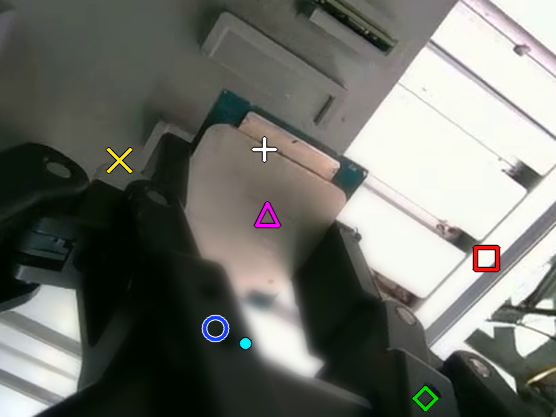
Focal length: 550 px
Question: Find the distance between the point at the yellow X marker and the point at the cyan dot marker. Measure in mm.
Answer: around 165mm

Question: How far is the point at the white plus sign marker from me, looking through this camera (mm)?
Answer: around 142mm

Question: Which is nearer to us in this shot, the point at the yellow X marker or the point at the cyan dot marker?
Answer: the point at the cyan dot marker

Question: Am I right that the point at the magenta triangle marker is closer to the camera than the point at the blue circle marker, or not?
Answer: no

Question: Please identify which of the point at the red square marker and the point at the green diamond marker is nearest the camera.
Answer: the point at the green diamond marker

